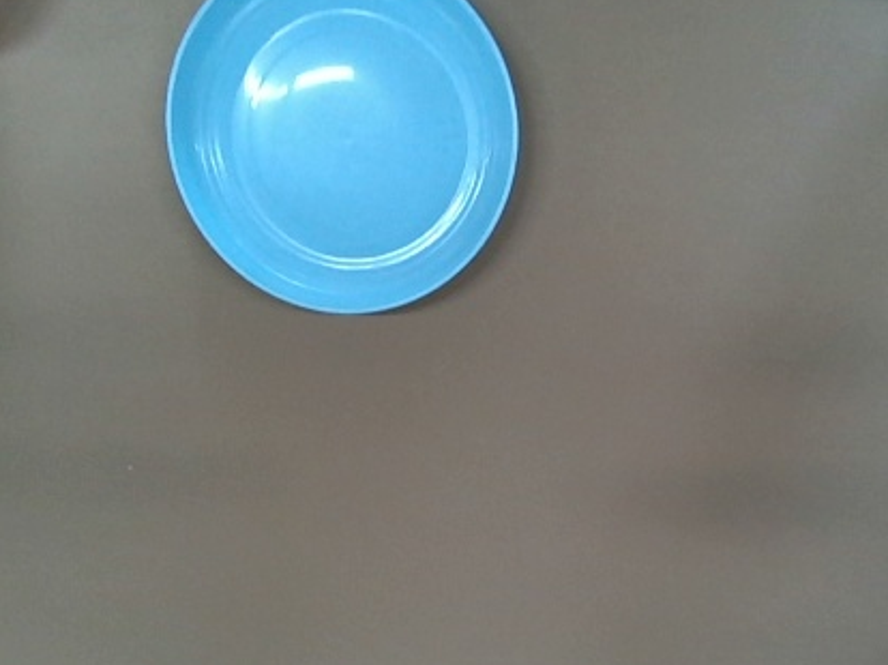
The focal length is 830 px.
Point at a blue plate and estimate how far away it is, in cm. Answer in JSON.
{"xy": [344, 119], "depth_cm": 47.8}
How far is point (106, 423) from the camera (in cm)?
54.7
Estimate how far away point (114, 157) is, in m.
0.50
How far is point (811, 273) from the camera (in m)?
0.49
